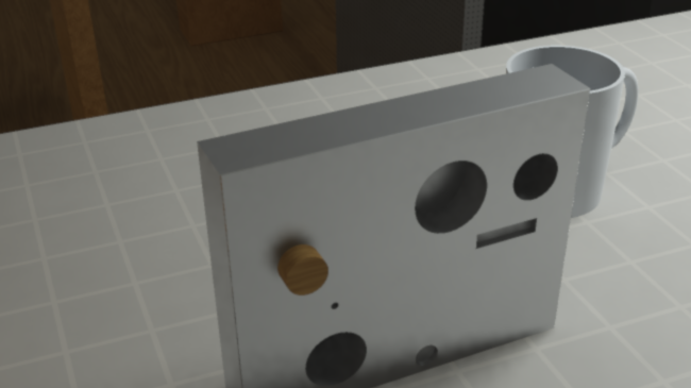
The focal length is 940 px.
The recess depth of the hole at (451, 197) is 2.3 centimetres.
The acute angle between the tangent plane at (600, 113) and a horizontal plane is 90°.
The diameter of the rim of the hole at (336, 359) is 3.9 centimetres.
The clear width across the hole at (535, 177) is 3.0 centimetres.
